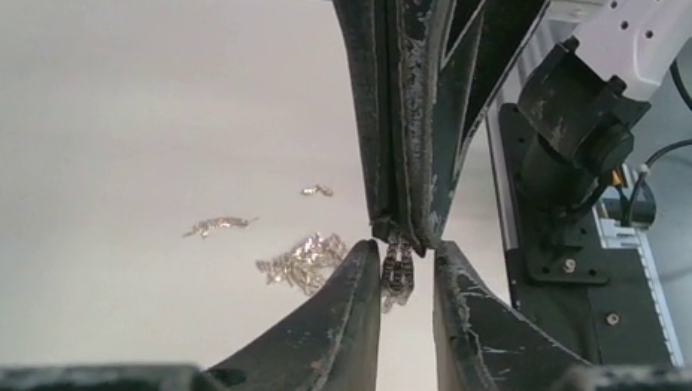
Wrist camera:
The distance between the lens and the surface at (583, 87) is 44.7 centimetres.
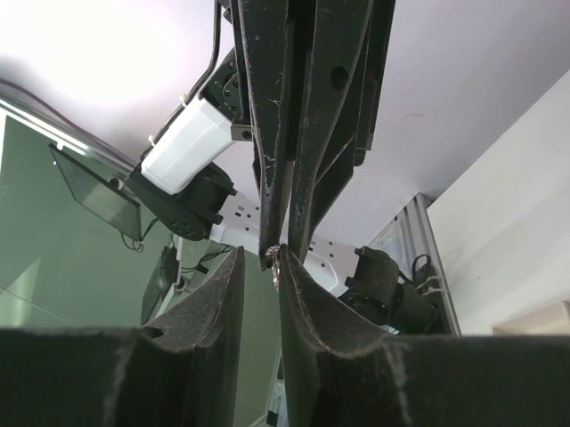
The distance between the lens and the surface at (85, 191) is 84.5 centimetres.
